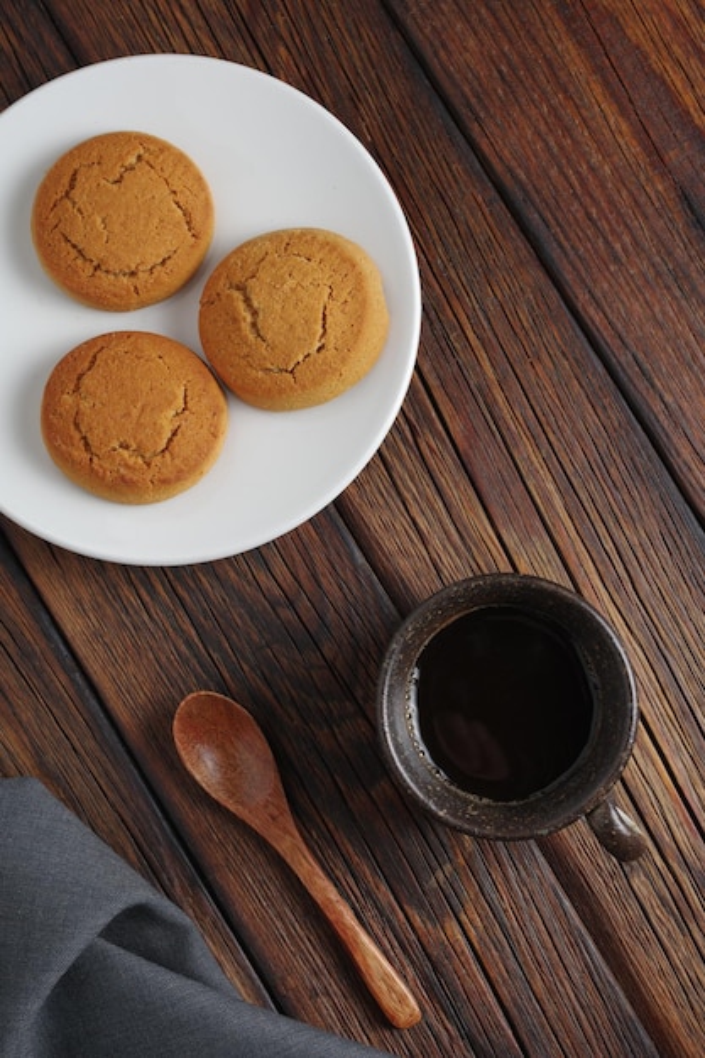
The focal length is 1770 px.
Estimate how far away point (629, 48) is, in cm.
58.3
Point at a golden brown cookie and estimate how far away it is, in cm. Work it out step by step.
Pixel: (293, 318)
Edges: (210, 362), (377, 272)
Size in the image = √((377 − 210)² + (362 − 272)²) = 190 px
Real size ≈ 5.8 cm
Distance from the camera = focal length × real size / size in the image = 1770 × 5.8 / 190 = 54.0 cm
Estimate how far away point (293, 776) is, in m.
0.581
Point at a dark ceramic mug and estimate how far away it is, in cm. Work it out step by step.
Pixel: (509, 712)
Edges: (428, 600), (624, 857)
Size in the image = √((624 − 428)² + (857 − 600)²) = 323 px
Real size ≈ 10.2 cm
Distance from the camera = focal length × real size / size in the image = 1770 × 10.2 / 323 = 55.9 cm
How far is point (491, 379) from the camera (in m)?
0.583
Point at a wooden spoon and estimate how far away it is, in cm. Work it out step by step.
Pixel: (269, 813)
Edges: (188, 695), (415, 1023)
Size in the image = √((415 − 188)² + (1023 − 695)²) = 399 px
Real size ≈ 13.0 cm
Distance from the camera = focal length × real size / size in the image = 1770 × 13.0 / 399 = 57.7 cm
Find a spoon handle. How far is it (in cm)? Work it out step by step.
Pixel: (352, 935)
Edges: (286, 835), (411, 1025)
Size in the image = √((411 − 286)² + (1025 − 835)²) = 227 px
Real size ≈ 7.4 cm
Distance from the camera = focal length × real size / size in the image = 1770 × 7.4 / 227 = 57.7 cm
